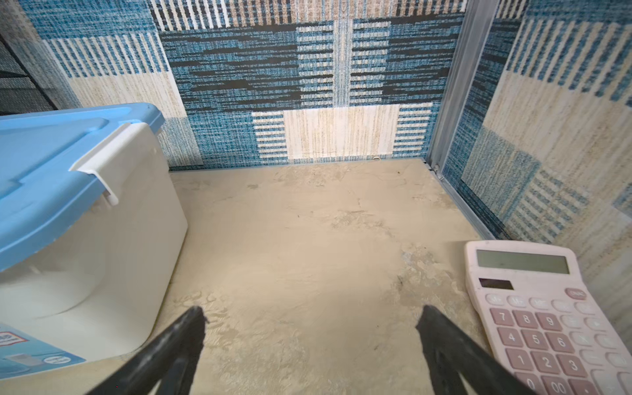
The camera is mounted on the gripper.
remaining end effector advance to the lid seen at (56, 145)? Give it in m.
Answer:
0.139 m
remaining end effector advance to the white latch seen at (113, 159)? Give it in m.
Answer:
0.117 m
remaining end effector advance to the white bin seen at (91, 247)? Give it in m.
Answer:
0.076 m
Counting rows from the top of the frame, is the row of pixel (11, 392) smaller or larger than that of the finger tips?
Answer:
larger
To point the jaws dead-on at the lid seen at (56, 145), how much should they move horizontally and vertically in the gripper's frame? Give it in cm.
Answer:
left 22.9 cm; up 3.4 cm
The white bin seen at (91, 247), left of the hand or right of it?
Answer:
left
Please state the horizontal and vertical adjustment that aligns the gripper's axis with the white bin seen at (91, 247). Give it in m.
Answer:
left 0.169 m; down 0.023 m
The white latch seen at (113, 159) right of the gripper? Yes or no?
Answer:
no
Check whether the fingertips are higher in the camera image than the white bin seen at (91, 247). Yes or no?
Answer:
no
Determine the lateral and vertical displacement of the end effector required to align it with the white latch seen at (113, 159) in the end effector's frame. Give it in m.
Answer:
left 0.163 m; up 0.029 m
